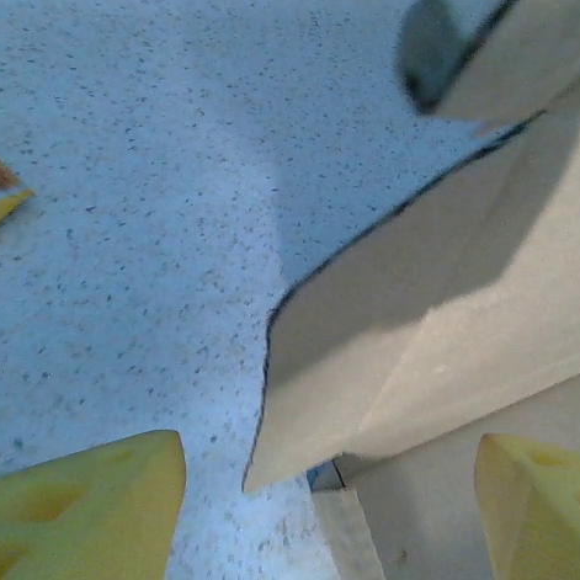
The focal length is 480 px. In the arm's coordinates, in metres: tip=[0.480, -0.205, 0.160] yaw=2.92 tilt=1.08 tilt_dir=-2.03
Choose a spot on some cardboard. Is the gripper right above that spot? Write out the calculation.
Cardboard: pixel (427, 303)
Spot straight below the gripper: (198, 524)
Gap right in the image ≈ 0.018 m
Gap up in the image ≈ 0.033 m
Image right, in the arm's axes = (cos(yaw), sin(yaw)) = (cos(2.92), sin(2.92)) = (-0.976, 0.220)
Image up, in the arm's axes = (-sin(yaw), cos(yaw)) = (-0.220, -0.976)
Move = gap right × image right + gap up × image up = 0.018 × (-0.976, 0.220) + 0.033 × (-0.220, -0.976) = (-0.025, -0.028) m
Goal = tip + move = (0.480, -0.205) + (-0.025, -0.028) = (0.455, -0.233) m
Distance to move = √((-0.025)² + (-0.028)²) = 0.038 m
Lined up (within 0.02 m)? 0.038 ≥ 0.02, so no
